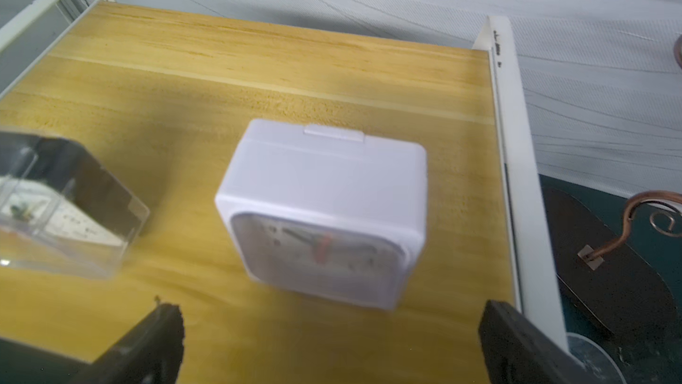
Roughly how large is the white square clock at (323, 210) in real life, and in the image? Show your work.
Actual size ≈ 5.8 cm
Edge pixels: (219, 188), (425, 232)
Size in pixels = √((425 − 219)² + (232 − 188)²) = 211 px
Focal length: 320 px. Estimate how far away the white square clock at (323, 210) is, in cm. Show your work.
Depth = focal length × actual size / size in pixels = 320 × 5.8 / 211 = 8.8 cm
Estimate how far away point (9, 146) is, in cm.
9.9
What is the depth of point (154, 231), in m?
0.14
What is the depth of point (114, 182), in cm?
12.0
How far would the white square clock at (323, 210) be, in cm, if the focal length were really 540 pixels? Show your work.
Depth = focal length × actual size / size in pixels = 540 × 5.8 / 211 = 14.8 cm
